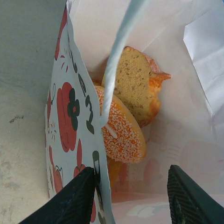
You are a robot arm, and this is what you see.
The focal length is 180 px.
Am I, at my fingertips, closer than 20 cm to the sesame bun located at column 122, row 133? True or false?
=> True.
